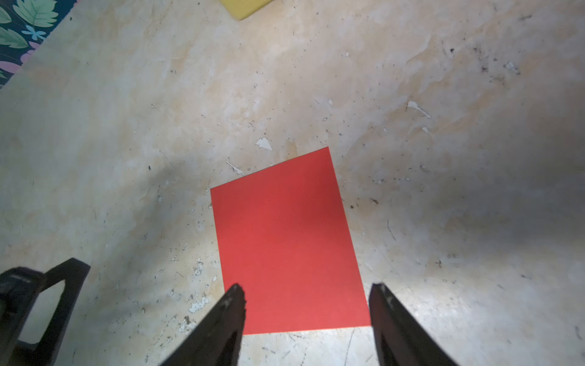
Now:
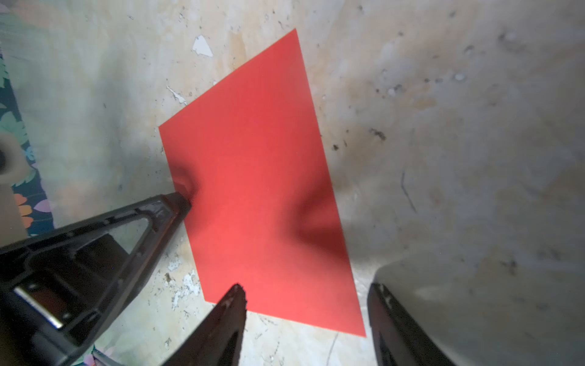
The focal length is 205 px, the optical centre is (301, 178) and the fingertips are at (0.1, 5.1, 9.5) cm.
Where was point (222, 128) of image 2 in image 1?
[272, 192]
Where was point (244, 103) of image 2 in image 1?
[292, 179]
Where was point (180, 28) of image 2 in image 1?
[248, 130]
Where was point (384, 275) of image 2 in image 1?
[382, 279]
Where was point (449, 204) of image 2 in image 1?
[410, 235]
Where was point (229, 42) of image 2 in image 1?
[286, 145]
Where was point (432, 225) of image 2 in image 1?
[403, 246]
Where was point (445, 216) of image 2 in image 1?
[409, 241]
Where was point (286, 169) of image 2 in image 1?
[319, 218]
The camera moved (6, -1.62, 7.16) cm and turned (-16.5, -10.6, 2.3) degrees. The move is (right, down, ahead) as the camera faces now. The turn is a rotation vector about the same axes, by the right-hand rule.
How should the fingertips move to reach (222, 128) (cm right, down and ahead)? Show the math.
In image 1: (272, 192)
Lens distortion: small
Corrected for the turn = (272, 192) rotated by (16.5, 10.6, -2.3) degrees = (310, 133)
Parallax in x = 310 - 222 = 88 px
Pixels from centre = 310 - 301 = 9 px
Depth = (focal length * move right - pixels from centre * move ahead) / parallax = (205 * 6 - 9 * 7.16) / 88 = (1230 - 64.44) / 88 = 1165.56 / 88 = 13.2 cm
Right of the camera: about -5.2 cm
Down from the camera: about -3.0 cm
From the fingertips = (right, down, depth) - fingertips = (-5.2, -3.0, 13.2) - (0.1, 5.1, 9.5) = (-5.3, -8.1, 3.7) cm
Between the fingers? no
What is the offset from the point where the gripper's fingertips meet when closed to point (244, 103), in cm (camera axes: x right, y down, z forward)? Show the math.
In image 1: (292, 179)
Lens distortion: small
Corrected for the turn = (292, 179) rotated by (16.5, 10.6, -2.3) degrees = (330, 118)
Parallax in x = 330 - 244 = 86 px
Pixels from centre = 330 - 301 = 29 px
Depth = (focal length * move right - pixels from centre * move ahead) / parallax = (205 * 6 - 29 * 7.16) / 86 = (1230 - 207.64) / 86 = 1022.36 / 86 = 11.9 cm
Right of the camera: about -3.3 cm
Down from the camera: about -4.1 cm
From the fingertips = (right, down, depth) - fingertips = (-3.3, -4.1, 11.9) - (0.1, 5.1, 9.5) = (-3.4, -9.2, 2.4) cm
Between the fingers? no
